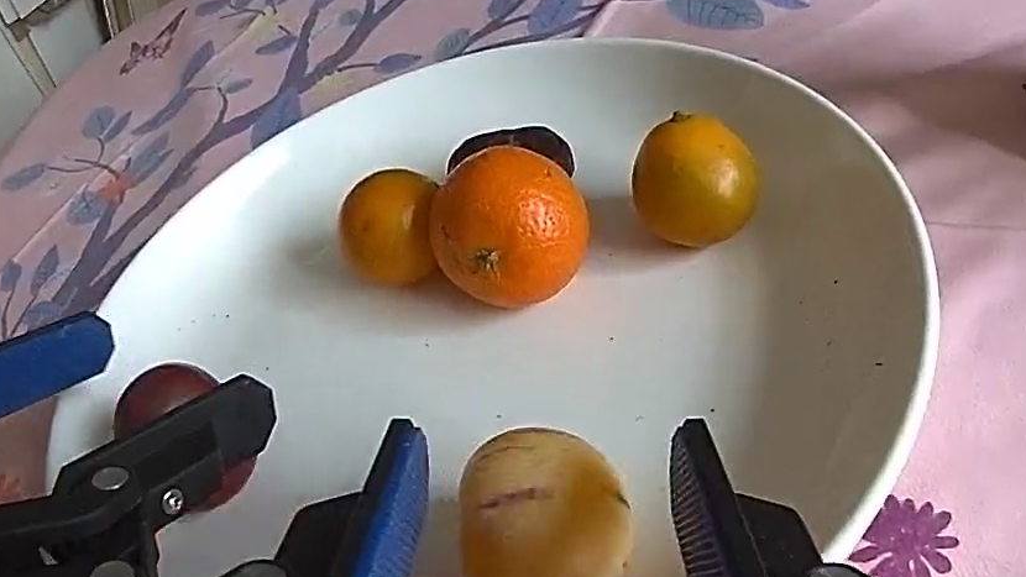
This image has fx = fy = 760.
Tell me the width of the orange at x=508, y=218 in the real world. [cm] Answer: 4.4
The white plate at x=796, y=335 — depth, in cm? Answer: 18.9
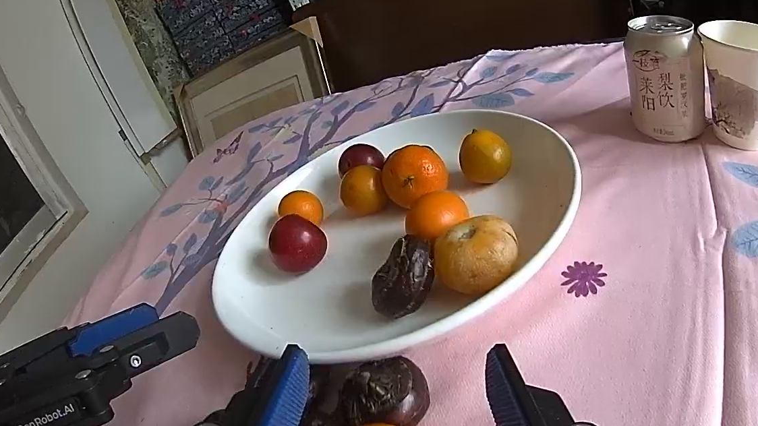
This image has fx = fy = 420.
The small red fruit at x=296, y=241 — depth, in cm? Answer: 26.7
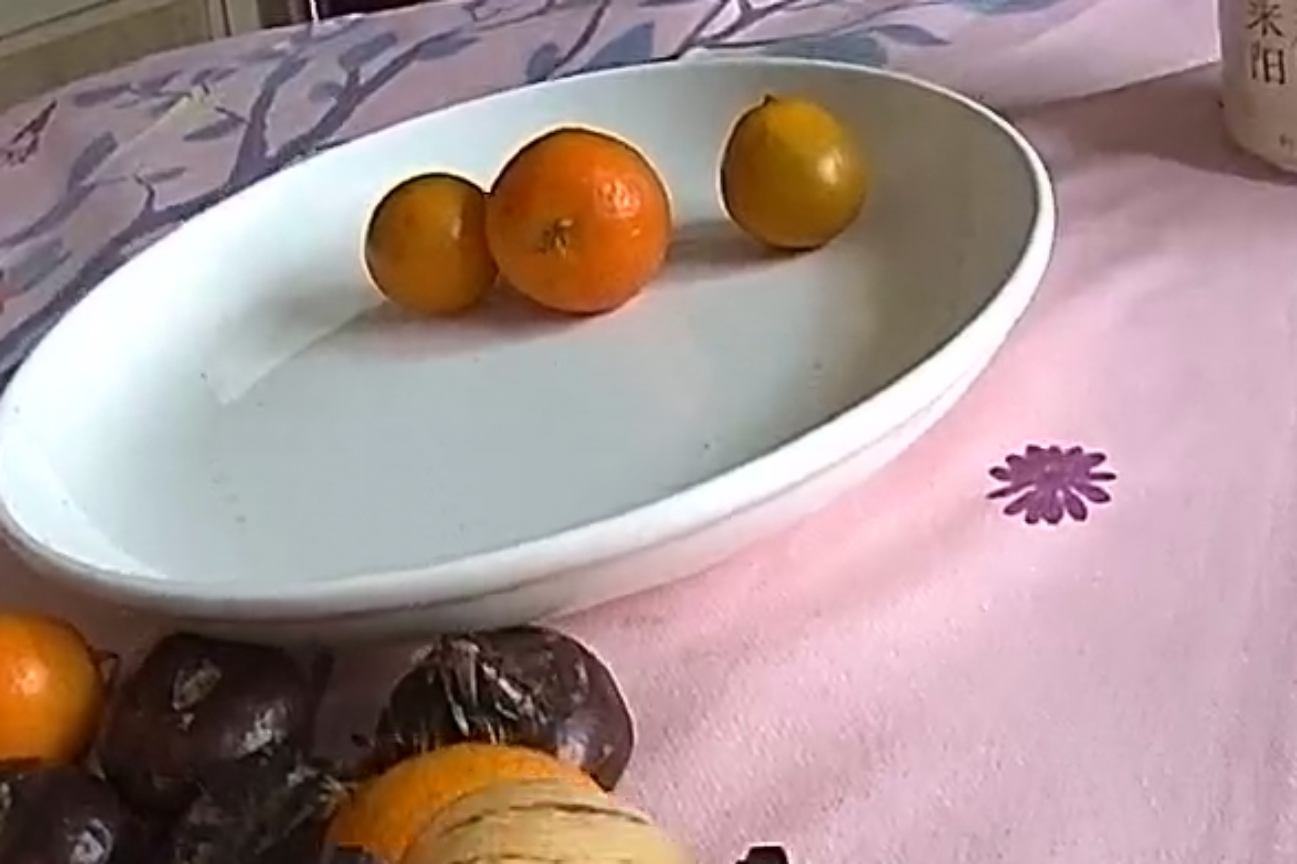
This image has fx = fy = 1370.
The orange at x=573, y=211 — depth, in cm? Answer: 31.3
